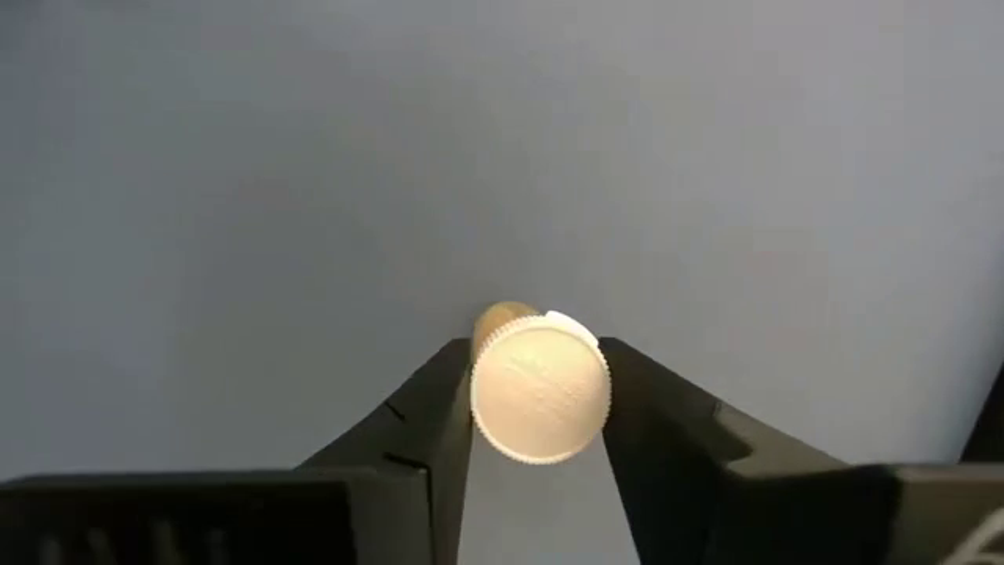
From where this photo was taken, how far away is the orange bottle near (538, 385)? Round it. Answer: Its depth is about 9 centimeters.
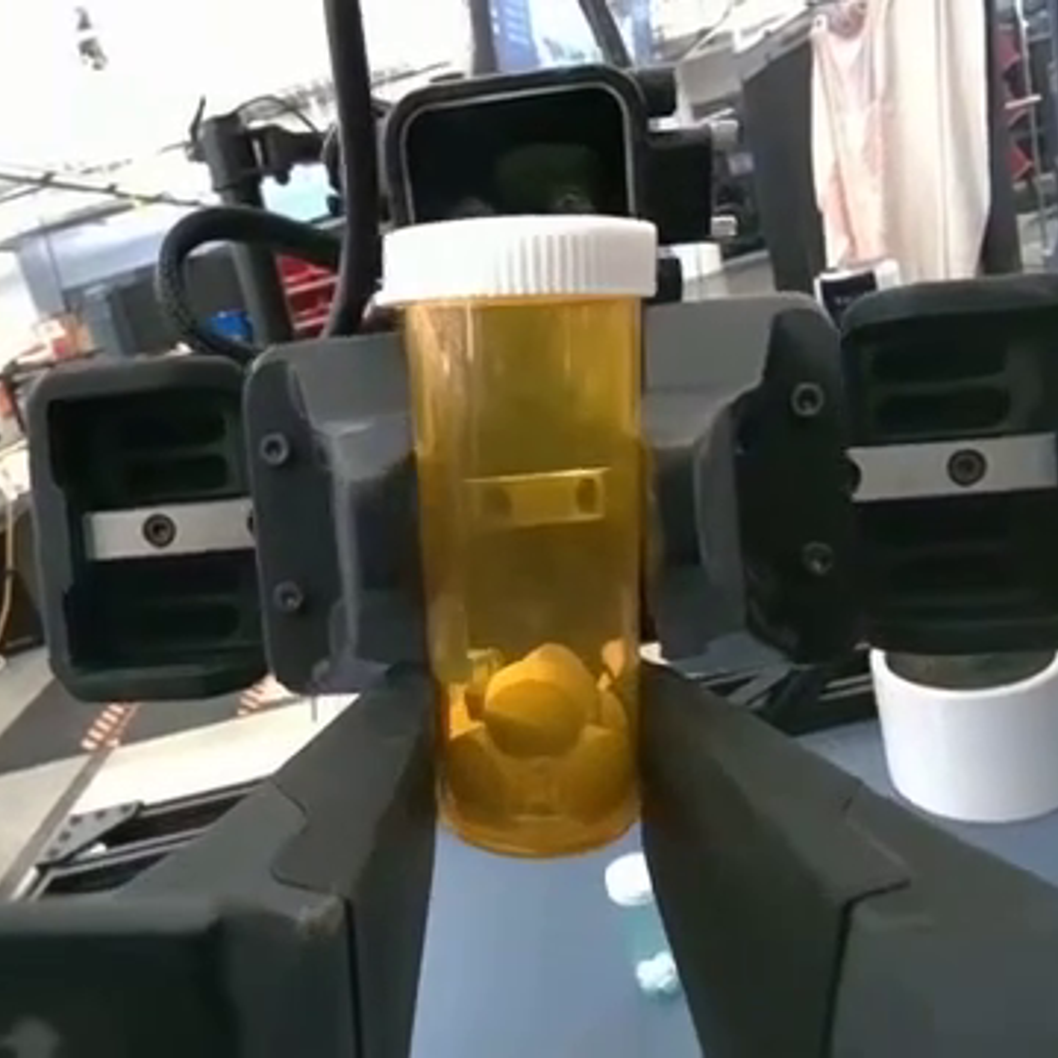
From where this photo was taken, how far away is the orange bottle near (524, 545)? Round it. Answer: Its depth is about 9 centimeters.
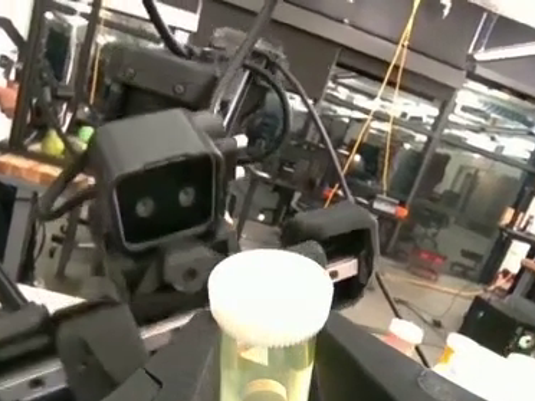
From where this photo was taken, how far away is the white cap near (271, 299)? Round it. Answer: Its depth is about 10 centimeters.
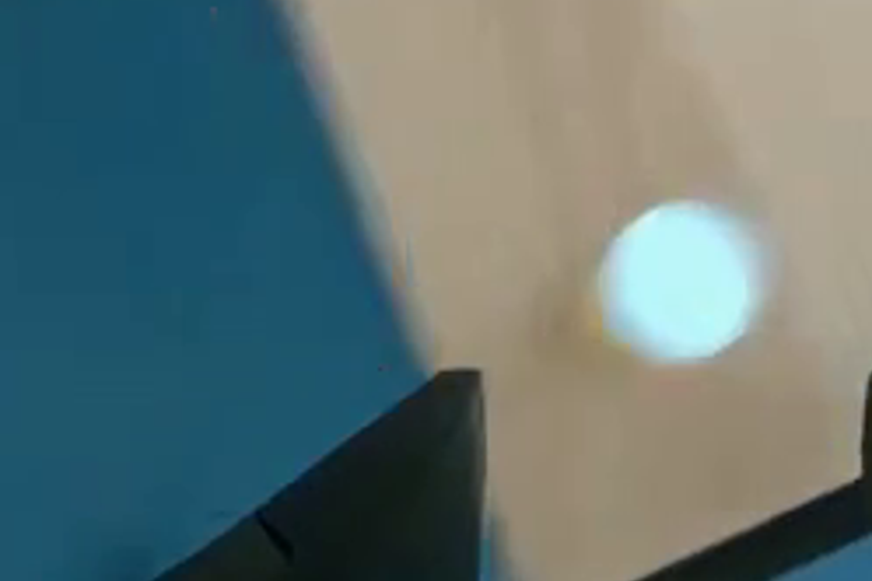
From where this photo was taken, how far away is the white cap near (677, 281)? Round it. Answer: Its depth is about 20 centimeters.
